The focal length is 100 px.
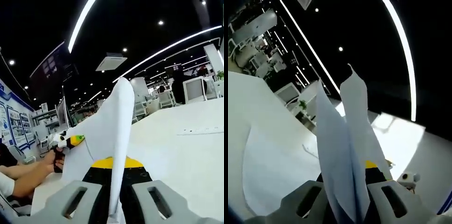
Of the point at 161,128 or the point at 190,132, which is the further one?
the point at 161,128

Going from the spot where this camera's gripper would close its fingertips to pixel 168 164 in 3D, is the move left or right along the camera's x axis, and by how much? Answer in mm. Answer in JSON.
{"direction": "right", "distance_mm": 127}

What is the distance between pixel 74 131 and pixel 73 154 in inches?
3.40

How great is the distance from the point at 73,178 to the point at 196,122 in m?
0.532

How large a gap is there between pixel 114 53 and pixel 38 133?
14.811ft

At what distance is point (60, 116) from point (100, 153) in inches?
30.74

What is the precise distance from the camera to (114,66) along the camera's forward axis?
357.2 centimetres

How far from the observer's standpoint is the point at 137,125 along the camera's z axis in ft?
2.298

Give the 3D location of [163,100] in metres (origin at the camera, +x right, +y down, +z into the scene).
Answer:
(1.896, -0.447, 3.259)

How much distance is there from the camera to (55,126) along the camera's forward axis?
15.575 ft

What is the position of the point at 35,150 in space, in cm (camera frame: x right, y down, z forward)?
(-301.8, 146.3, 277.4)

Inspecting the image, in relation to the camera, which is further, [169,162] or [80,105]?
[80,105]

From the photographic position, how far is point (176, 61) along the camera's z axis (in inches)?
184.74

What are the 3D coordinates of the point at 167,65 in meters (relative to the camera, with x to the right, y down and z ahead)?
(3.507, -3.046, 5.067)

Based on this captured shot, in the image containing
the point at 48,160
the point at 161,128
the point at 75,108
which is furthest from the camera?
the point at 75,108

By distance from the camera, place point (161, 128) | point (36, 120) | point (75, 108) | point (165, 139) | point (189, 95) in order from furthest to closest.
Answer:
point (75, 108) > point (36, 120) > point (189, 95) > point (161, 128) > point (165, 139)

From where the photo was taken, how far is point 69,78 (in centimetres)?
71.3

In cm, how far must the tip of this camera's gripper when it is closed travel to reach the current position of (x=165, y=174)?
14.1

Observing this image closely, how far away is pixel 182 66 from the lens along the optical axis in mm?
2130

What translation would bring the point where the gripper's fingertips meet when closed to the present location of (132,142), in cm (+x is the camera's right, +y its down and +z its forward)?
(8.1, 8.6, 32.0)

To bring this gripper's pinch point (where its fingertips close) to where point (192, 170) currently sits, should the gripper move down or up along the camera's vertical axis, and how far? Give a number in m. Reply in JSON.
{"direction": "down", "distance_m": 0.071}

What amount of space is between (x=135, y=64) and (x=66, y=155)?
4905mm

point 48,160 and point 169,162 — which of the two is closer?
point 169,162

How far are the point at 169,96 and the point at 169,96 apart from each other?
0.087 ft

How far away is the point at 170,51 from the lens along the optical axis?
3.785m

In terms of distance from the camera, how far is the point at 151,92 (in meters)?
5.710

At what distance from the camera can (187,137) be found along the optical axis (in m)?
0.266
